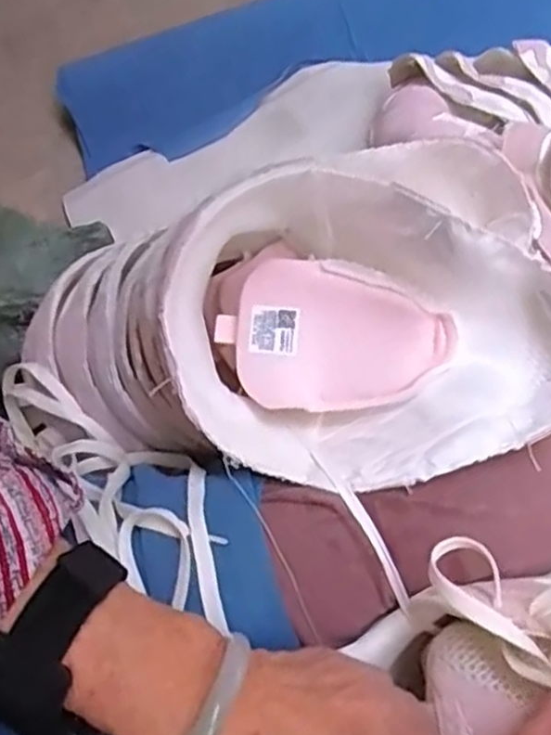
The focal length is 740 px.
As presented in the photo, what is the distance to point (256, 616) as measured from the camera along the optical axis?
344 mm

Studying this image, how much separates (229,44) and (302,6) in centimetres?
9.8

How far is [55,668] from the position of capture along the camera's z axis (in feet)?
0.89

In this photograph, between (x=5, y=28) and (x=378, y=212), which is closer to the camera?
(x=378, y=212)

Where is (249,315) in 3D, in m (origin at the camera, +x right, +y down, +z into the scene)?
(-0.014, -0.028, 0.396)

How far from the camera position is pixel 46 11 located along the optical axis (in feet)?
3.38

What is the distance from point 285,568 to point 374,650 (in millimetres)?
60

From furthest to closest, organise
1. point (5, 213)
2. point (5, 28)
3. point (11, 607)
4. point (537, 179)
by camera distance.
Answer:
point (5, 28), point (5, 213), point (537, 179), point (11, 607)

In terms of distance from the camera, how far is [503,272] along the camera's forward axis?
0.35 m

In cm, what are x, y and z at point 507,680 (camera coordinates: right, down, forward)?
(9.9, 13.3, 32.1)

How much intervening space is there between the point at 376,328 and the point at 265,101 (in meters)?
0.59

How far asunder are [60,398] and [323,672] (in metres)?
0.24

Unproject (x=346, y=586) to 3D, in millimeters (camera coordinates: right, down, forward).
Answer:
(33, 102, 350)

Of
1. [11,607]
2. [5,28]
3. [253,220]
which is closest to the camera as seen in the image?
[11,607]

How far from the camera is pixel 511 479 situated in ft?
1.14

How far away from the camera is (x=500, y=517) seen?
0.35 meters

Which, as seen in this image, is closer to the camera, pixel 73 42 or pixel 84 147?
pixel 84 147

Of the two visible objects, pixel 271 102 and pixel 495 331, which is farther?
pixel 271 102

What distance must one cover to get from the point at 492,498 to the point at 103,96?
731 millimetres

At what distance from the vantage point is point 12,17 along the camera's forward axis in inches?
40.24

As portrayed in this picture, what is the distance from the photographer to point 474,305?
1.205ft

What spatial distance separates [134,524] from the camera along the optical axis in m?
0.36
